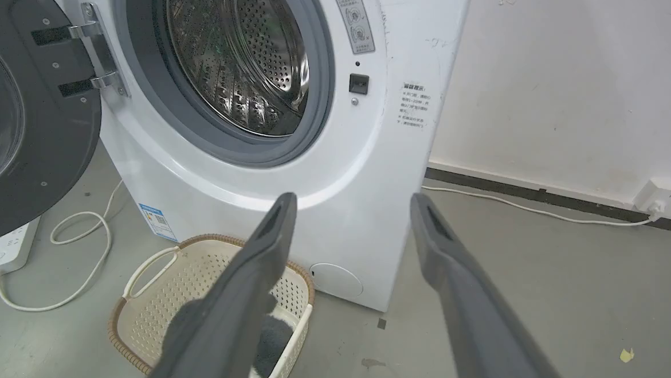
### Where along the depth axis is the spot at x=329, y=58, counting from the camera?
about 32.8 cm

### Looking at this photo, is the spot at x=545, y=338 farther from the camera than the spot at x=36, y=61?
yes

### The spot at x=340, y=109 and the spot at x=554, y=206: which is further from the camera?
the spot at x=554, y=206

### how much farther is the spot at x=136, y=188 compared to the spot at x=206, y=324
about 56.0 cm

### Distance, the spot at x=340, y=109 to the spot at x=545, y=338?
about 63.8 cm

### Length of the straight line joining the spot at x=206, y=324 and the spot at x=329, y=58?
about 32.5 cm

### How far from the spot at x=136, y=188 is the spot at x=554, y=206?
about 115.2 cm

